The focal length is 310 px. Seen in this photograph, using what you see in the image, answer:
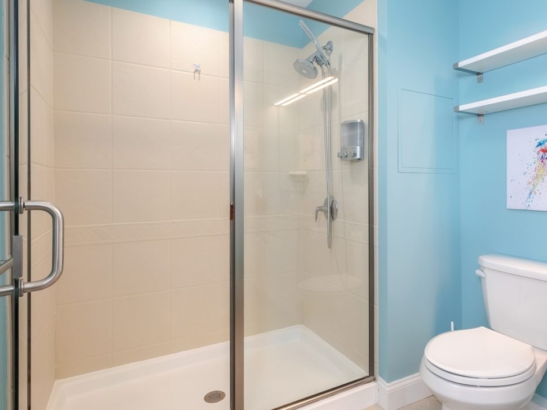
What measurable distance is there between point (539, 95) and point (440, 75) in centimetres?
57

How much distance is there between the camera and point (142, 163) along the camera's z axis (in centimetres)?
202

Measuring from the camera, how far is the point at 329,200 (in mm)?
1764

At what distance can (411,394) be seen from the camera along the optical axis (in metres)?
1.75

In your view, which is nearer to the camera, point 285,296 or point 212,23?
point 285,296

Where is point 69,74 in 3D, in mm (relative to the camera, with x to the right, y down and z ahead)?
(-1174, -751, 1838)

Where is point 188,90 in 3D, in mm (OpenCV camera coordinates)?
(-565, -771, 2115)

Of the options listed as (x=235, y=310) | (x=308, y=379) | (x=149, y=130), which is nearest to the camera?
(x=235, y=310)

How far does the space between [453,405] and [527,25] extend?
1.85m

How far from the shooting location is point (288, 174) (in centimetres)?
160

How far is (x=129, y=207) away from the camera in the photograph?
2.00 meters

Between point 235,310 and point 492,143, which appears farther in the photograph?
point 492,143

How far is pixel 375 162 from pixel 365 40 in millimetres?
694

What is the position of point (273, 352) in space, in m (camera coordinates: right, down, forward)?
(0.00, 0.77, 1.63)

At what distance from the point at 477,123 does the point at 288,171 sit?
121 cm

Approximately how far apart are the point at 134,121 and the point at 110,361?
4.99 feet

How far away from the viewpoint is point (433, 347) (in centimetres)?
141

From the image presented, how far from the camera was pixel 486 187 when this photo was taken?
1.80 metres

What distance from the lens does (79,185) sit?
1.89 metres

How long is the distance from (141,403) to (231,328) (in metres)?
0.85

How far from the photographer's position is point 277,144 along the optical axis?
5.10ft

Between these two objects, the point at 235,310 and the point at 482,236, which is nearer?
the point at 235,310

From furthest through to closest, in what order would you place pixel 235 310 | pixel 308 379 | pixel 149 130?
pixel 149 130 → pixel 308 379 → pixel 235 310
